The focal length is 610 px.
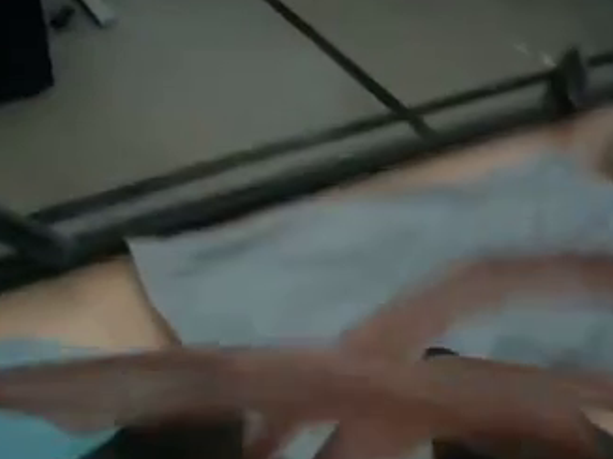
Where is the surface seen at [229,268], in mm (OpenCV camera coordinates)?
(-57, 29, 446)

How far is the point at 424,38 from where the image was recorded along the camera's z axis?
8.763 ft

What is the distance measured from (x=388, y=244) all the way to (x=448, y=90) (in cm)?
204.5

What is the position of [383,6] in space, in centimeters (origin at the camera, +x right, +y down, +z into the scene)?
(34.4, -100.7, 283.2)

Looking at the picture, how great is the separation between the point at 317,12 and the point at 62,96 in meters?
1.203

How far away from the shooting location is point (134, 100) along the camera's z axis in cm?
208.0

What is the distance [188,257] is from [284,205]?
0.102 metres

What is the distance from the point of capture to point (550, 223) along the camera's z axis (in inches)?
21.34

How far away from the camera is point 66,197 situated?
1.696 m

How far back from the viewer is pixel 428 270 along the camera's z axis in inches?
18.97

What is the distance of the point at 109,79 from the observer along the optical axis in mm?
2147

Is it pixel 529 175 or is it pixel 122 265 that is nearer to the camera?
pixel 122 265

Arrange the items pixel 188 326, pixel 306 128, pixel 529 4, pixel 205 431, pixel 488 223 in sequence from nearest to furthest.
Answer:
pixel 205 431 → pixel 188 326 → pixel 488 223 → pixel 306 128 → pixel 529 4

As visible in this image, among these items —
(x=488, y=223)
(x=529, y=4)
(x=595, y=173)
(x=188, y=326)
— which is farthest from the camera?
(x=529, y=4)

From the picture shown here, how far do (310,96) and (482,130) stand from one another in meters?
1.691

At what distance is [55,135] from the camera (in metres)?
1.882

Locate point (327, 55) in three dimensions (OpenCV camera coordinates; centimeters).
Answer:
(7.9, -69.5, 248.5)

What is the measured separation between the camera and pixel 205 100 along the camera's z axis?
2.148 meters

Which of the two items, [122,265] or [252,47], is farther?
[252,47]

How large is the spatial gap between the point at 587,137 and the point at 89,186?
1.431 metres

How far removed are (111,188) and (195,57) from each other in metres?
0.797

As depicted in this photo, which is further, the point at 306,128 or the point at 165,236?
the point at 306,128

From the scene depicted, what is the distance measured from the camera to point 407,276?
473mm
